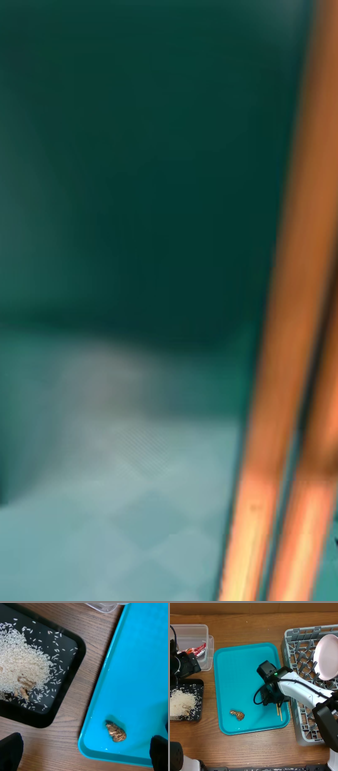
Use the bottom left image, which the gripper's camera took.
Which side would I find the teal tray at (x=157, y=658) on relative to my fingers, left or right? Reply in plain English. My answer: right.
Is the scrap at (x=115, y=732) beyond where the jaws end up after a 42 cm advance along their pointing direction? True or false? false
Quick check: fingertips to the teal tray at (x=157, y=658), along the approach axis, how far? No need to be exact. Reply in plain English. 24 cm ahead.
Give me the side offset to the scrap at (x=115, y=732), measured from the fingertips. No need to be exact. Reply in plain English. Close to 6 cm to the right.
